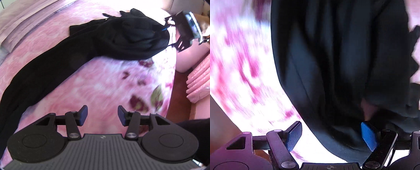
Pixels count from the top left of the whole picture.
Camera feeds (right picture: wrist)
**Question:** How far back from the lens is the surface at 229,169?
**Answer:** around 46 mm

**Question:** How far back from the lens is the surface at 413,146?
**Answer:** around 59 mm

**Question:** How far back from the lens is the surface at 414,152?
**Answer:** around 53 mm

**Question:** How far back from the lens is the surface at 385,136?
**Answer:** around 81 mm

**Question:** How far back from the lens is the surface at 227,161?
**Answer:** around 50 mm

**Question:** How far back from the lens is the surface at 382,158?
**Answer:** around 57 mm

